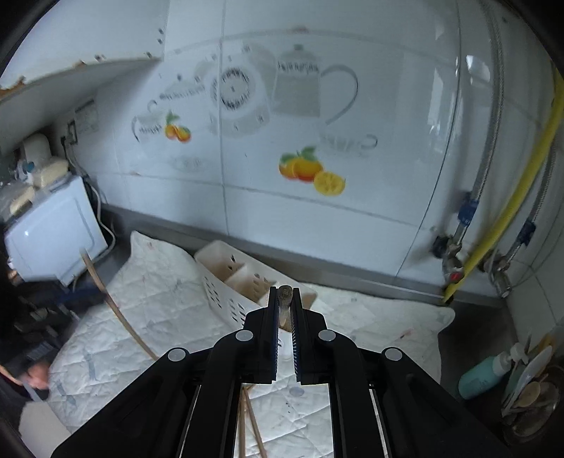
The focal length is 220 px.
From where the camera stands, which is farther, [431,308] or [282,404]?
[431,308]

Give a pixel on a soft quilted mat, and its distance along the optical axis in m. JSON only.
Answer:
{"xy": [148, 282], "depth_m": 0.444}

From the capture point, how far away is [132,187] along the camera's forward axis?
17.34 inches

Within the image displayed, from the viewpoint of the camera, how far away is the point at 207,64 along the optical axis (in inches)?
9.23

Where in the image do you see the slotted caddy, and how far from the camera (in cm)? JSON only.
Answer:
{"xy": [226, 299], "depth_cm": 31.9}

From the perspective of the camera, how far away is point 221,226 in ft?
1.36

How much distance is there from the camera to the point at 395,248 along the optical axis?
0.32 m

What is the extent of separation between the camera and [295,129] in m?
0.27

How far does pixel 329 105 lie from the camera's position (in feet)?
0.77

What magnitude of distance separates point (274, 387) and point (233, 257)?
0.769 ft

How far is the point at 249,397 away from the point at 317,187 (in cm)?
34.5

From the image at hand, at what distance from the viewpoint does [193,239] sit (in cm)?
43.3

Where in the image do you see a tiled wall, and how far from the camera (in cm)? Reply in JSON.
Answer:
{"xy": [317, 218], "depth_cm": 34.1}

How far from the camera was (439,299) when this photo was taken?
0.32 metres

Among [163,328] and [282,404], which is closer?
[282,404]

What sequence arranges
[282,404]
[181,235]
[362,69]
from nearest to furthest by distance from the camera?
1. [362,69]
2. [282,404]
3. [181,235]

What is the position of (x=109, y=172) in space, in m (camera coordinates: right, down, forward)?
(-0.477, -0.186, 0.441)

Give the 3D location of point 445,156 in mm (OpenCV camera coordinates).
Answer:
(223, -112, 215)

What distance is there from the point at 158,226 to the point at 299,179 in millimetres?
354

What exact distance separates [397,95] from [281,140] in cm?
17.2
